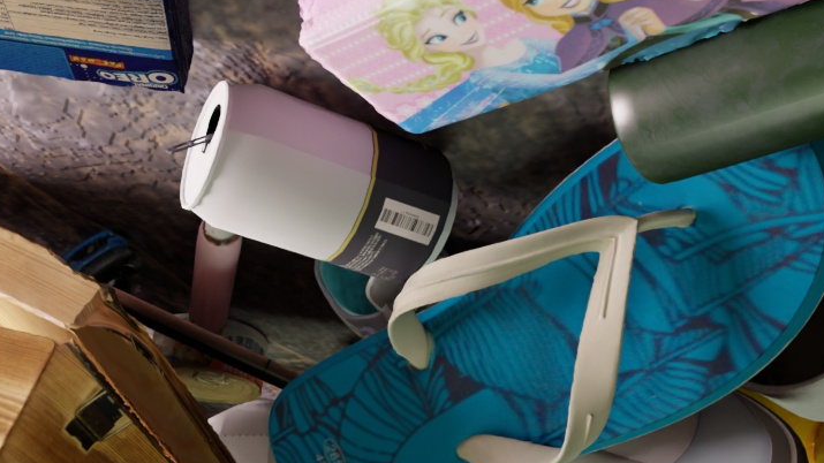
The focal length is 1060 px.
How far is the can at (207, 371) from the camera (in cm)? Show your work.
Edge pixels: (152, 336), (265, 336)
Actual size ≈ 8.3 cm
Size in the image = 265 - 152 = 113 px
Depth = focal length * actual size / size in the image = 1060 * 8.3 / 113 = 77.9 cm
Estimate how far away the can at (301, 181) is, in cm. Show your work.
Edge pixels: (180, 146), (451, 227)
Actual size ≈ 12.7 cm
Size in the image = sqrt((451 - 180)^2 + (227 - 146)^2) = 283 px
Depth = focal length * actual size / size in the image = 1060 * 12.7 / 283 = 47.6 cm
